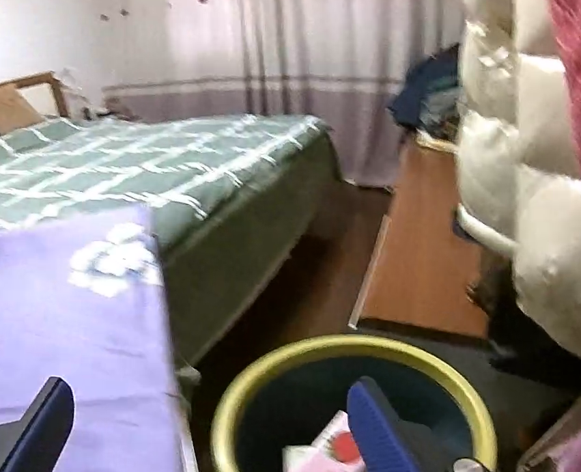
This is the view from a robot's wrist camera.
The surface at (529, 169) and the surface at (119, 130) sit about 242cm from each other.
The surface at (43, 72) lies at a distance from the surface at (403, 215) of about 295cm.
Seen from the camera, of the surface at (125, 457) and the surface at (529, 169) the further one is the surface at (529, 169).
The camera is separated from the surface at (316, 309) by 173cm.
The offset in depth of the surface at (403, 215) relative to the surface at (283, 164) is -58cm.
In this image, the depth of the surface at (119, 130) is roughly 232cm.
